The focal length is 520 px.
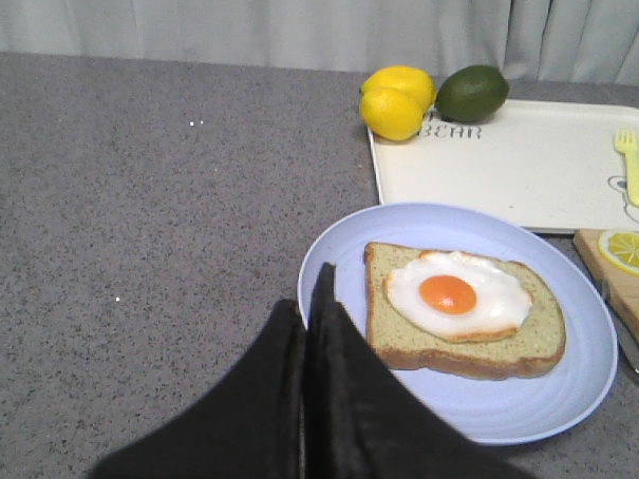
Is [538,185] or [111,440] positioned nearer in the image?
[111,440]

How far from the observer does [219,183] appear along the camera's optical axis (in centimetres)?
52.2

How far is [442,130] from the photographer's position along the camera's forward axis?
62.5 centimetres

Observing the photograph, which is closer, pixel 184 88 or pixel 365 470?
pixel 365 470

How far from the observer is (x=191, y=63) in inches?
28.99

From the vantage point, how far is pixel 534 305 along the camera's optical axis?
0.391 meters

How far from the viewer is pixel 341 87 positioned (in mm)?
710

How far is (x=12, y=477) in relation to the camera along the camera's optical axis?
11.69 inches

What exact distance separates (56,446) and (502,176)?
18.46 inches

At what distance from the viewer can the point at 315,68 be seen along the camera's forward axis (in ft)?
2.471

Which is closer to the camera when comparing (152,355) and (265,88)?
(152,355)

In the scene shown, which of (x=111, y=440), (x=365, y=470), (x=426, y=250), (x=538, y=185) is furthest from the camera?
(x=538, y=185)

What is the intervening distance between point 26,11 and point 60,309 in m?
0.509

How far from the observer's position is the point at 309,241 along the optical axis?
464mm

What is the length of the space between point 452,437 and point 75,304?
38.3 centimetres

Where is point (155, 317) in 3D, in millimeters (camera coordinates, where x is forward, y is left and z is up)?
(389, 122, -58)

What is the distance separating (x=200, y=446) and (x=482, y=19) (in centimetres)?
76.2

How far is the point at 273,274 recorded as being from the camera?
0.430 metres

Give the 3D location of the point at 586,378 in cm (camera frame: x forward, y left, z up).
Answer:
(35.5, -17.9, -9.3)

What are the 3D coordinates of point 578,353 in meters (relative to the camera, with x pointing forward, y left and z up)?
(0.376, -0.184, -0.081)

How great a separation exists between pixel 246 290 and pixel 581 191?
0.366 meters

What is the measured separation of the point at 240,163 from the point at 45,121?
0.238 meters

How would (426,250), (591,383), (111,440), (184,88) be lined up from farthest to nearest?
(184,88)
(426,250)
(591,383)
(111,440)
